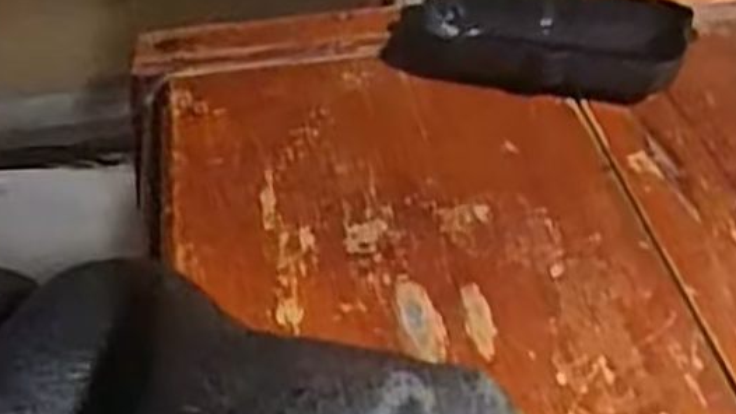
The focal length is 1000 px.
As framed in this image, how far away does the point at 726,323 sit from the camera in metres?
0.349

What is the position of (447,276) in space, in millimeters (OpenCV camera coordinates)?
(28, 25, 364)

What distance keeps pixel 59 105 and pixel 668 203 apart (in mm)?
814

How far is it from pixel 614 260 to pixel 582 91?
9.5cm

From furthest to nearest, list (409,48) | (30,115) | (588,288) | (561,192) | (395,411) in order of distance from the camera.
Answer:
(30,115) → (409,48) → (561,192) → (588,288) → (395,411)

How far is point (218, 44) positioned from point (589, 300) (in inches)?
8.10

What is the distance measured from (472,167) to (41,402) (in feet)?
0.741

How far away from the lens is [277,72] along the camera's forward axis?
0.452 metres

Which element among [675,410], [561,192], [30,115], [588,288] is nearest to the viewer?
[675,410]

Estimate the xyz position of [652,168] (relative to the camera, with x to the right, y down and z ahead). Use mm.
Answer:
(113, -15, 407)

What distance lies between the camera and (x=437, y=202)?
39.1 cm

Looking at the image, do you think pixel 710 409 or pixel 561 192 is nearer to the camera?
pixel 710 409

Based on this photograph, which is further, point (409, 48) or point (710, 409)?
point (409, 48)

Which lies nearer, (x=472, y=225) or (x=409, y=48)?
(x=472, y=225)

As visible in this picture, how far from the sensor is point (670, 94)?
43.6 centimetres

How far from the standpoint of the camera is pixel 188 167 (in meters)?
0.402

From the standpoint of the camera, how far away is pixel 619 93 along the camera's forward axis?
1.425ft

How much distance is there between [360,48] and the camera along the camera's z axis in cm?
46.4

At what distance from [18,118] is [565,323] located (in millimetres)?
870

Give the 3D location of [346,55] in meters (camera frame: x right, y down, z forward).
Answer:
(-0.010, -0.070, 0.461)

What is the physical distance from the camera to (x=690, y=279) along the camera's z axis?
1.189 ft

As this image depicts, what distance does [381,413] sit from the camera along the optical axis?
172 mm

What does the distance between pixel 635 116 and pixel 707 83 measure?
46 millimetres
